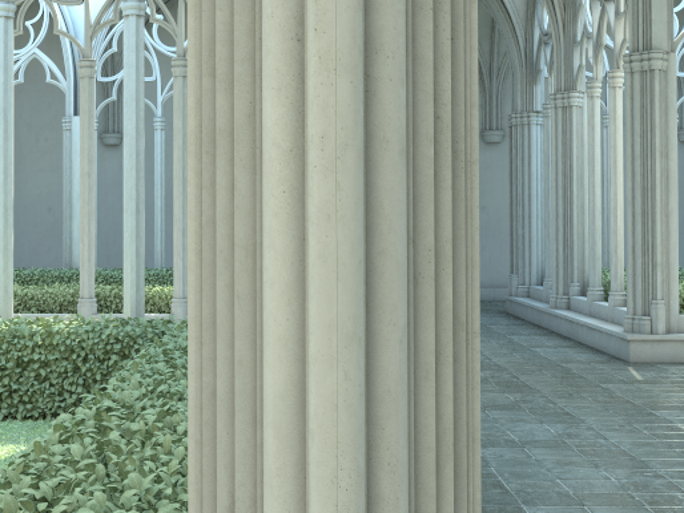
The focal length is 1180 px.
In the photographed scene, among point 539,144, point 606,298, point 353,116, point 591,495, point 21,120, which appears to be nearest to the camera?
point 353,116

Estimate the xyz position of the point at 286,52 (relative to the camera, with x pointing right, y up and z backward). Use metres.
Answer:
(-0.12, 0.46, -2.64)

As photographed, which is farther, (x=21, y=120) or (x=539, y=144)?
(x=21, y=120)

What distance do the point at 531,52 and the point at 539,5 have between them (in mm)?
972

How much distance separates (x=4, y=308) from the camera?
11183mm

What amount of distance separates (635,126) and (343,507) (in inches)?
556

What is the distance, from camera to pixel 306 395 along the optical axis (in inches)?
105

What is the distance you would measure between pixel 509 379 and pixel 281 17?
458 inches

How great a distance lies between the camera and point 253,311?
2.76m

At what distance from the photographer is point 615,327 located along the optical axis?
16.9 metres

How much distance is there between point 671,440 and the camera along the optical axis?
10060 mm

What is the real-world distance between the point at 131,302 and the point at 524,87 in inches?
567

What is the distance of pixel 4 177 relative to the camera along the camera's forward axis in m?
11.1

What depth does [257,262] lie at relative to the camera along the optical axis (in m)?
2.72

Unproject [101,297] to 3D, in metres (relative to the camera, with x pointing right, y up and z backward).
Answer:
(-3.33, -0.57, -16.20)

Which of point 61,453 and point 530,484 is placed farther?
point 530,484

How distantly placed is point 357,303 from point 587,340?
15.9 m

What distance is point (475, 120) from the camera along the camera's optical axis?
2.87 metres

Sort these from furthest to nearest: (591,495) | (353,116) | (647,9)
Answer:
1. (647,9)
2. (591,495)
3. (353,116)

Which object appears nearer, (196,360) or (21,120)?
(196,360)

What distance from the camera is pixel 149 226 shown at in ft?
93.2

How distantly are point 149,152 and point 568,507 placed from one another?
21978 millimetres

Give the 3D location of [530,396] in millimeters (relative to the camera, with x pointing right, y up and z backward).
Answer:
(1937, -1448, -12527)
